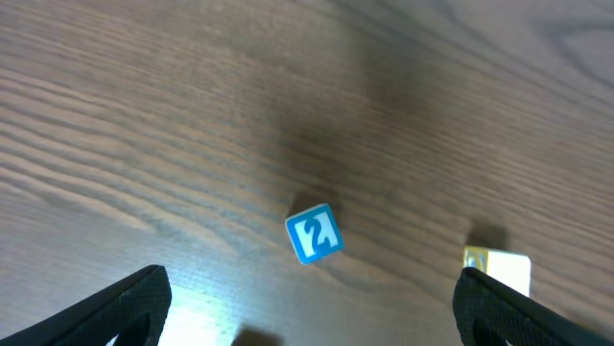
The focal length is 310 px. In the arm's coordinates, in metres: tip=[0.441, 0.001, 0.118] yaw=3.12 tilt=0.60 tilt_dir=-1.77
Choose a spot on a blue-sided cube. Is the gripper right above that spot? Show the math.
Blue-sided cube: pixel (312, 227)
Spot straight below the gripper: (284, 245)
Gap right in the picture ≈ 0.016 m
Gap up in the picture ≈ 0.014 m
Picture right, in the arm's axes = (cos(yaw), sin(yaw)) = (cos(3.12), sin(3.12)) = (-1.000, 0.022)
Picture up, in the arm's axes = (-sin(yaw), cos(yaw)) = (-0.022, -1.000)
Move = gap right × picture right + gap up × picture up = 0.016 × (-1.000, 0.022) + 0.014 × (-0.022, -1.000) = (-0.016, -0.014) m
New position = tip + move = (0.441, 0.001) + (-0.016, -0.014) = (0.425, -0.013) m
Length of the move = √((-0.016)² + (-0.014)²) = 0.021 m
Lined up (within 0.02 m)? 0.021 ≥ 0.02, so no
